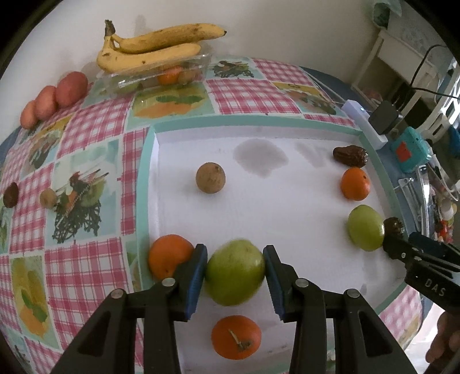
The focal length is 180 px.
Query: Considering the gripper fingers open to 3.6 centimeters, is the small brown fruit at x=210, y=177 too wide to fit between them? True or false?
Result: False
Query: If someone slid the green fruit at x=235, y=273 over to the small brown fruit at x=210, y=177, would it travel up or down in the frame?
Result: Up
Query: If the small brown fruit at x=210, y=177 were pushed to the green fruit at x=235, y=273, would it move closer to the viewer or farther from the viewer?
Result: Closer
